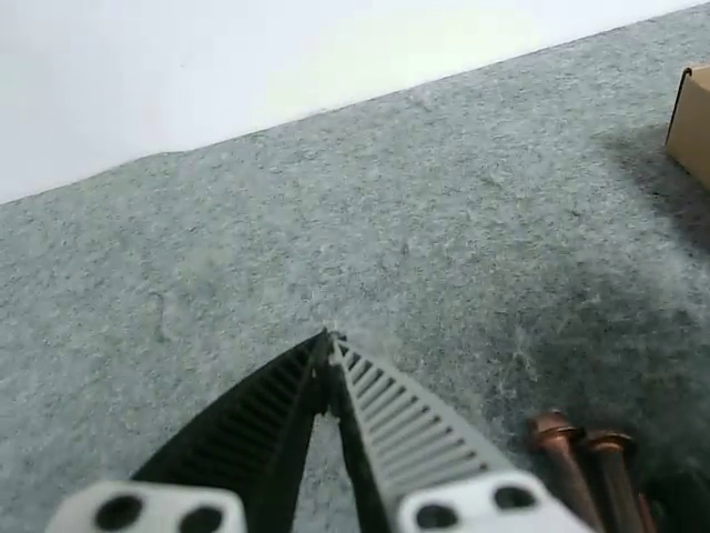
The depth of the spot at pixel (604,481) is 169mm.
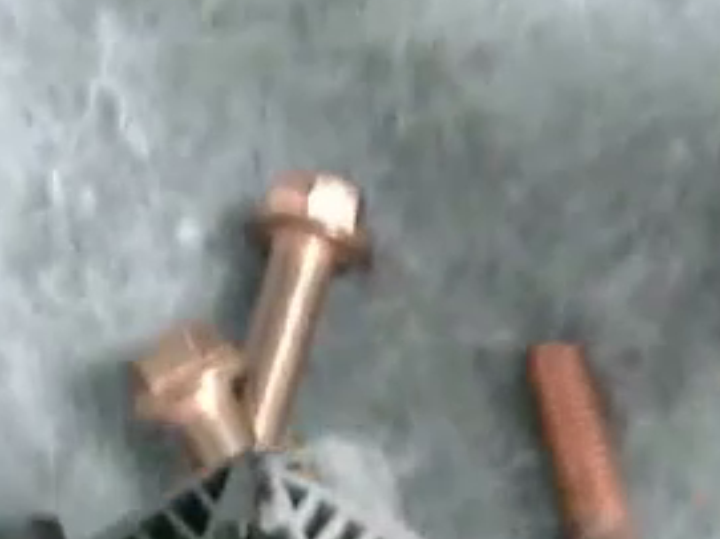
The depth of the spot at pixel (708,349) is 180mm.
